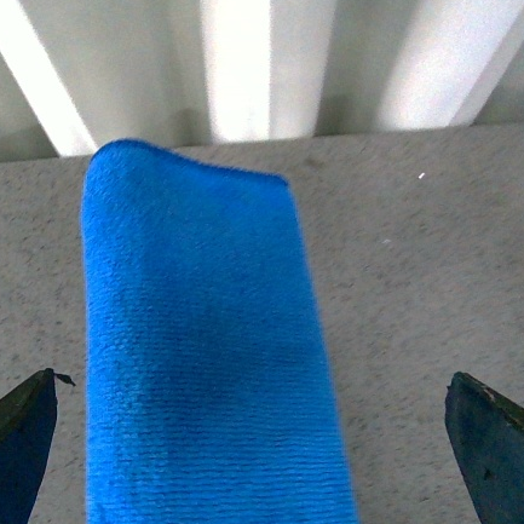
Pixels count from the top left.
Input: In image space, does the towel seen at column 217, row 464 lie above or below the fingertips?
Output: In the 2D image, the towel seen at column 217, row 464 is below the fingertips.
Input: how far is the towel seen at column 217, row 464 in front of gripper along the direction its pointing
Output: Around 4.2 centimetres forward.
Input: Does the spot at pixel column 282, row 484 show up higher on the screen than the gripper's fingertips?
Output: No.
